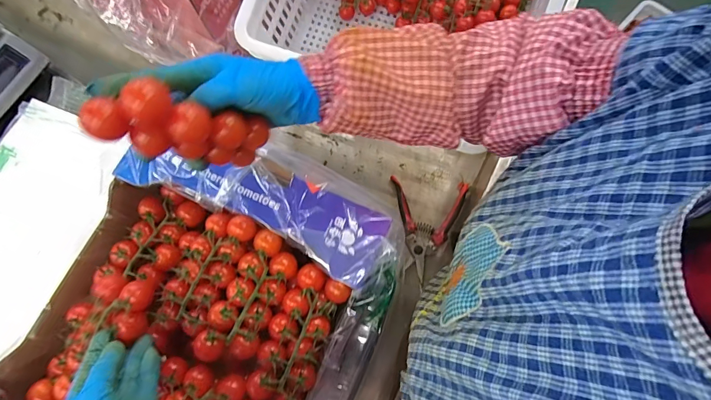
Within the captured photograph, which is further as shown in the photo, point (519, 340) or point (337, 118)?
point (337, 118)

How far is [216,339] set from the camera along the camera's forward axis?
1.140 feet

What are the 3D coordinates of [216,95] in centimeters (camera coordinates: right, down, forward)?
(-10.0, -7.5, 27.0)

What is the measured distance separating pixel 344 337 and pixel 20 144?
0.653 m

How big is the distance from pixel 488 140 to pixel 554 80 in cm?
7.5

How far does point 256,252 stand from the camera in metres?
0.381

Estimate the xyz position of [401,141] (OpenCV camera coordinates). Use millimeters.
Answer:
(43, -55, 351)

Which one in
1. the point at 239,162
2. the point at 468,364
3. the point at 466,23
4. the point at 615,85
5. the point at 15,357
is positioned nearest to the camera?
the point at 468,364

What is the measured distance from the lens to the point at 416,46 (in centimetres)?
30.5

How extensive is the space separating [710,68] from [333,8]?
23.80 inches

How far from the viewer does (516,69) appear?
29.8 centimetres

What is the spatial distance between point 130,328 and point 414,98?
329 mm

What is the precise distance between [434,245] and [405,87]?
0.327 metres

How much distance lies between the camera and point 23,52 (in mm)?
676

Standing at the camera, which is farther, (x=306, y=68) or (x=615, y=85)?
(x=306, y=68)

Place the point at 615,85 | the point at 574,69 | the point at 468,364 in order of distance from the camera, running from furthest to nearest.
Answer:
the point at 574,69 > the point at 615,85 > the point at 468,364

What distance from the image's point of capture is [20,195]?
0.614 m

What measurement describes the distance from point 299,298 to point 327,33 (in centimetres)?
51.0

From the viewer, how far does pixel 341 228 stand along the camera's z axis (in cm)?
38.5

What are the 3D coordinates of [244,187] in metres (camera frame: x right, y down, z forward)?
(-0.117, -0.013, 0.394)

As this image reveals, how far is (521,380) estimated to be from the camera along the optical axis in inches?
7.30

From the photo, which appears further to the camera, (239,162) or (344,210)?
(344,210)

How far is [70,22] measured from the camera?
2.554 ft
